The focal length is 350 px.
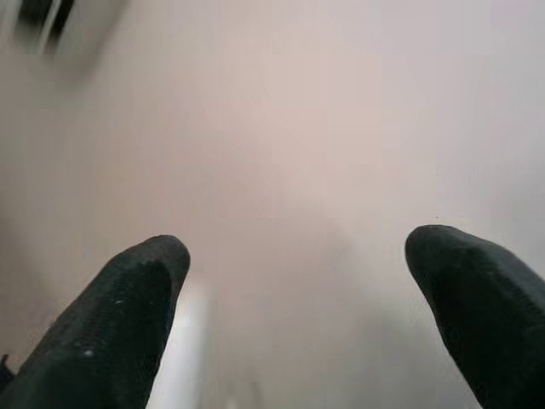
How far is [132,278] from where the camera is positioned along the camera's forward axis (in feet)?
0.23

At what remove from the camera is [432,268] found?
8.8 cm

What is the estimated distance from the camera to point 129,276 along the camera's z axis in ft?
0.23

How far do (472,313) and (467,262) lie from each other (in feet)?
0.04

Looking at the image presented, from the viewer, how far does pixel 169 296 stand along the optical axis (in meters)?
0.08

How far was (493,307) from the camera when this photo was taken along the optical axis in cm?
6.5

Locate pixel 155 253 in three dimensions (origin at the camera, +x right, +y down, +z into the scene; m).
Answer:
(-0.029, 0.012, 0.083)

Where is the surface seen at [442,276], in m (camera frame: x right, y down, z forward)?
(0.039, 0.017, 0.081)

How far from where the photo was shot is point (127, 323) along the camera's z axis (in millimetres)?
64

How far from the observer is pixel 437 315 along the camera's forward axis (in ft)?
0.35

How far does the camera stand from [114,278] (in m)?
0.07

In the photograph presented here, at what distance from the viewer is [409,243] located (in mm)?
127

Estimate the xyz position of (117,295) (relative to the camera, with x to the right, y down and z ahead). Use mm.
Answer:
(-30, 18, 66)

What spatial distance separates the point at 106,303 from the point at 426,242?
0.09 metres
